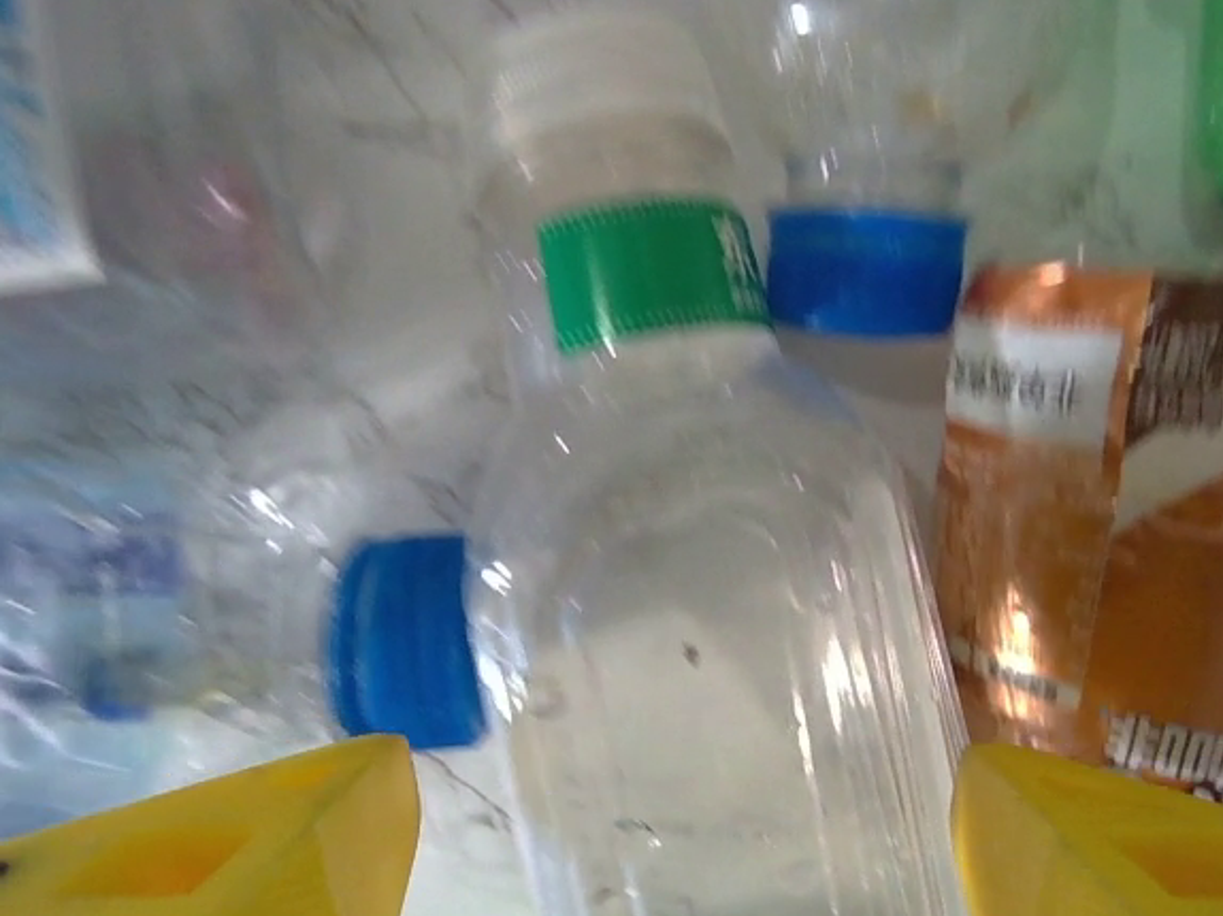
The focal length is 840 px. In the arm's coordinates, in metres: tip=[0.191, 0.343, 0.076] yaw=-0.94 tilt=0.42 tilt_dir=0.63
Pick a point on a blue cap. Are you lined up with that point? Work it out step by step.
Blue cap: at (855, 271)
Going straight down, the gripper lands at: (688, 650)
Offset right in the image ≈ 0.023 m
Offset up in the image ≈ 0.062 m
Image right, in the arm's axes = (cos(yaw), sin(yaw)) = (cos(-0.94), sin(-0.94)) = (0.590, -0.808)
Image up, in the arm's axes = (-sin(yaw), cos(yaw)) = (0.808, 0.590)
Move = offset right × image right + offset up × image up = 0.023 × (0.590, -0.808) + 0.062 × (0.808, 0.590) = (0.064, 0.018) m
New position = tip + move = (0.191, 0.343) + (0.064, 0.018) = (0.255, 0.361) m
Length of the move = √(0.064² + 0.018²) = 0.066 m
Lined up (within 0.02 m)? 0.066 ≥ 0.02, so no
